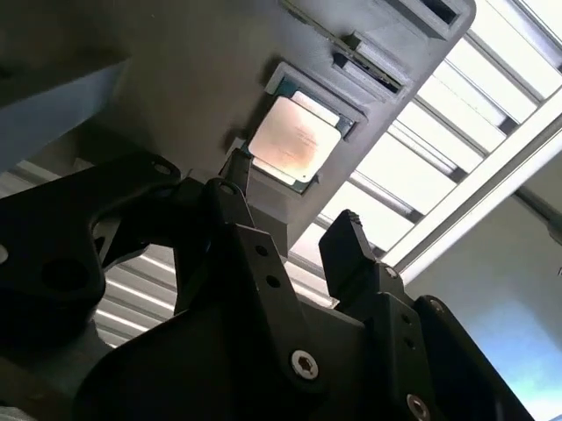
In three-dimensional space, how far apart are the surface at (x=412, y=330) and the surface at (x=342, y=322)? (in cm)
Best guess: 1.8cm.
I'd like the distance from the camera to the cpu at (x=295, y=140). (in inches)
Estimated at 7.6in.
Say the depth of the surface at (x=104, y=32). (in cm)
It's roughly 17.7cm from the lens.
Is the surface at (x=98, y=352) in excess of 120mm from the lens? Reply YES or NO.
NO
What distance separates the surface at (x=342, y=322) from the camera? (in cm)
Depth: 8.8cm.
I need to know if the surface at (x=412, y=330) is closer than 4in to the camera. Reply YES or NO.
YES
